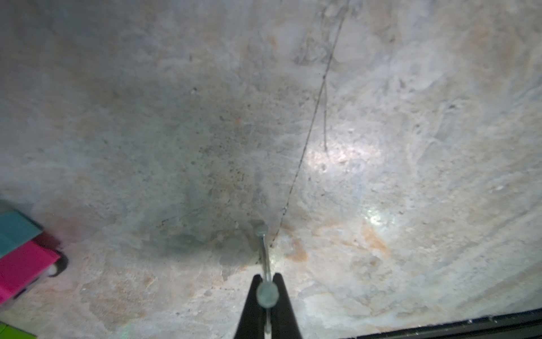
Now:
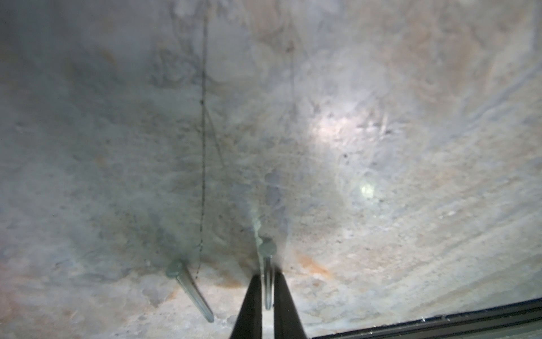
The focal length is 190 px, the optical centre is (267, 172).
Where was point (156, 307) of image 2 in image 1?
[225, 279]
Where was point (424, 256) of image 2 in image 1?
[474, 235]
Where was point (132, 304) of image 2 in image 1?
[205, 274]
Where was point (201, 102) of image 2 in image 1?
[324, 76]
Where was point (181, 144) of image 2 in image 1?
[300, 110]
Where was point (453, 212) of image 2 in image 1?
[501, 186]
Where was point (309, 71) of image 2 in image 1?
[402, 56]
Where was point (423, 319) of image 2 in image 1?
[470, 320]
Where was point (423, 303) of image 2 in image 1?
[470, 297]
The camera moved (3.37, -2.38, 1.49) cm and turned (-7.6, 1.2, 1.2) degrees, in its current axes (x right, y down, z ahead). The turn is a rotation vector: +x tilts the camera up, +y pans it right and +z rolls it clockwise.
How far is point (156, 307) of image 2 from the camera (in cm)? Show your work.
Match in image 1: (225, 279)
Lens distortion: small, but non-square pixels can throw off triangulation
Depth by eye ~ 10.2 cm
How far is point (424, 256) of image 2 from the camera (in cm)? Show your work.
Match in image 1: (474, 235)
Lens distortion: small, but non-square pixels can throw off triangulation
Depth by eye ~ 9.6 cm
